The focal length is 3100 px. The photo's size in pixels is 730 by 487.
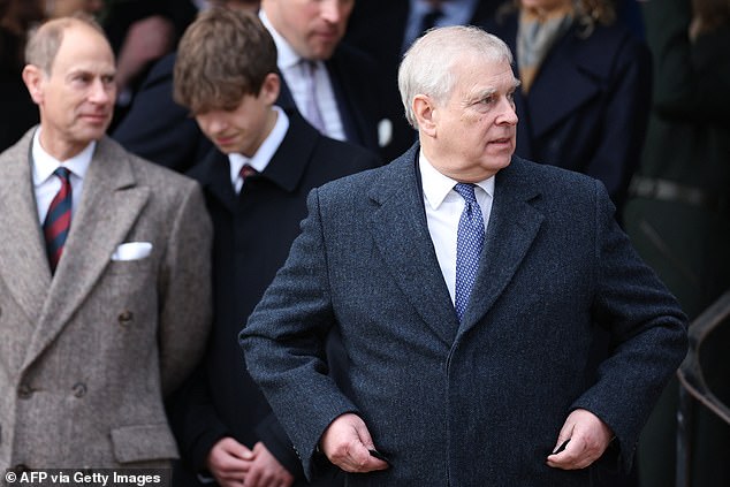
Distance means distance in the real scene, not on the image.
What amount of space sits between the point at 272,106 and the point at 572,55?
1740 mm

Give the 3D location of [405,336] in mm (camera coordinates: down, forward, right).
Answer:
(223, 7387, 98)

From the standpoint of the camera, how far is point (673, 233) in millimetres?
13414

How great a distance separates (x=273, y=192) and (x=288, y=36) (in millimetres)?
1426

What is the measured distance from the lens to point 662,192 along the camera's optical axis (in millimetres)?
13578

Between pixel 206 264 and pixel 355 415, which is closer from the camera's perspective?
pixel 355 415

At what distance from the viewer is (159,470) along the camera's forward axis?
922cm

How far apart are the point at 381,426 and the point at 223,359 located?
2.31 meters

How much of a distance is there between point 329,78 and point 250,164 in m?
1.63

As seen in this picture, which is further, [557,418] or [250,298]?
[250,298]

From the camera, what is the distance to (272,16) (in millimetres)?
11023

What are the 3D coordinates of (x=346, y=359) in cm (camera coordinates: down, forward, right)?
(31, 834, -5)

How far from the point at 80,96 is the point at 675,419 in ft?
14.6

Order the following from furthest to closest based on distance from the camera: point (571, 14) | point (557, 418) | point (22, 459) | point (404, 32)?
point (404, 32) → point (571, 14) → point (22, 459) → point (557, 418)

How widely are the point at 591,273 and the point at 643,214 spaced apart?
20.7ft

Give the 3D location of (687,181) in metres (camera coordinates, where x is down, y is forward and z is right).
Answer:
(-0.27, 13.30, 1.39)

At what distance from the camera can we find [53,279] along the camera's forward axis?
9.02 meters

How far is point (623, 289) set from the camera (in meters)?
7.51

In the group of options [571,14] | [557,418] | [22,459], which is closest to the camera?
[557,418]

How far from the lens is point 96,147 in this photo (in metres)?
9.57

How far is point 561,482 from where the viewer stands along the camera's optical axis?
7.38 m

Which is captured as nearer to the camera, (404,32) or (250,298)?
(250,298)

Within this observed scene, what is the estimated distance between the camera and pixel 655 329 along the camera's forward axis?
24.5 feet
